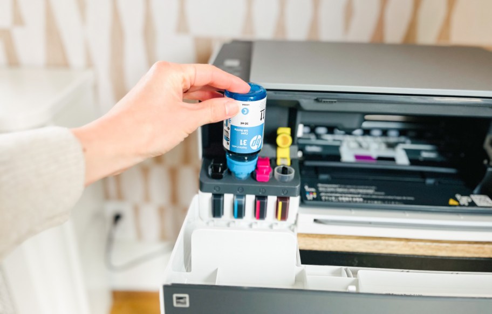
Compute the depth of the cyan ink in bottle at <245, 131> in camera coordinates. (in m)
0.55 m or so.
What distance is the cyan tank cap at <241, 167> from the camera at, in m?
Roughly 0.57 m from the viewpoint.
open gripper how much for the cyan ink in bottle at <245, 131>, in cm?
It measures about 4 cm.
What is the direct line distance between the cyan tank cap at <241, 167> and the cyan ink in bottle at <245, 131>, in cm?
Best guess: 4 cm.
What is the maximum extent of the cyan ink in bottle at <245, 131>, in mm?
close to 102 mm
